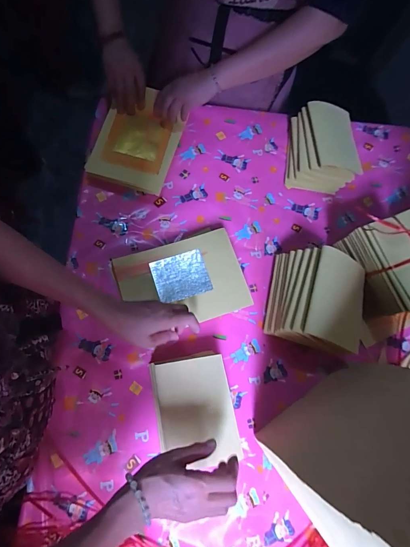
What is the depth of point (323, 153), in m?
0.628
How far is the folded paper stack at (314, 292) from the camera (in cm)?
56.0
